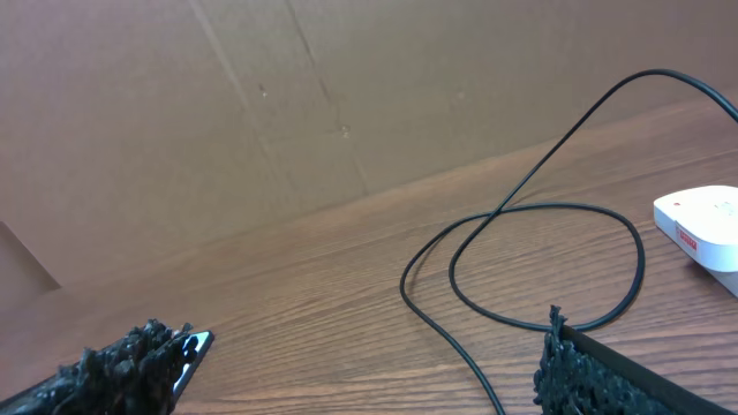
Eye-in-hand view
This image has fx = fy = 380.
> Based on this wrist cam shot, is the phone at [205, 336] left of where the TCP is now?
yes
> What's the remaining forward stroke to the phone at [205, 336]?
That'd be 0.277 m.
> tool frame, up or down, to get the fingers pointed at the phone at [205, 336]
Go down.
